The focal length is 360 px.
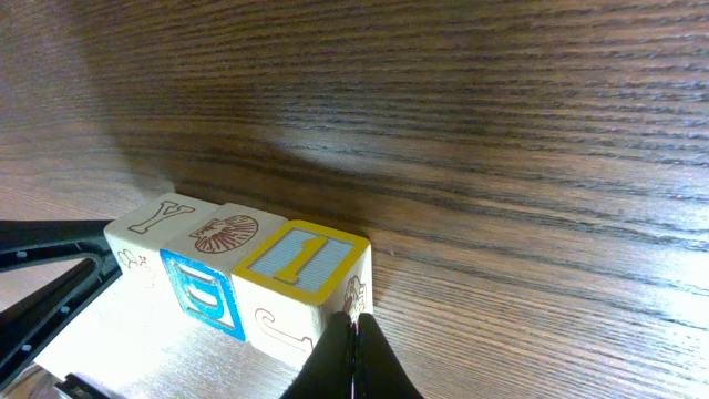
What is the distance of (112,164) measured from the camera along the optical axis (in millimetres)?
163

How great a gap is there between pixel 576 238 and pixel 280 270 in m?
0.07

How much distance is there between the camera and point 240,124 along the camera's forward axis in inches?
4.42

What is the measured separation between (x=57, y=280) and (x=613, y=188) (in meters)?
0.18

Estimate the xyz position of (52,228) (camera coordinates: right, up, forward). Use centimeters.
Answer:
(-10.3, -1.1, 12.2)

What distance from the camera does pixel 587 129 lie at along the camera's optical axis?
0.07 m

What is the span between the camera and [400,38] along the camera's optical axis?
0.256 feet

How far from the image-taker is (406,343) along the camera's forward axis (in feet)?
0.41

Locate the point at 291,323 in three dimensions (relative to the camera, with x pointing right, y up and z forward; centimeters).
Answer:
(-1.6, -3.3, 9.4)

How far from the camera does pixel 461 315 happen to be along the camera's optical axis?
106 mm

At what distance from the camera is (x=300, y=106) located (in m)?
0.10

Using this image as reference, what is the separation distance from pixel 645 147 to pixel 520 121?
0.073 feet

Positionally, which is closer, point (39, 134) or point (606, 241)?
point (606, 241)

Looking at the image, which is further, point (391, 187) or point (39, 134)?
point (39, 134)

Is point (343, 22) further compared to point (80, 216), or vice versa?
point (80, 216)

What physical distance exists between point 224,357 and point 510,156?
7.63 inches

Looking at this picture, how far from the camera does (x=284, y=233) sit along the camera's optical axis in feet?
0.36
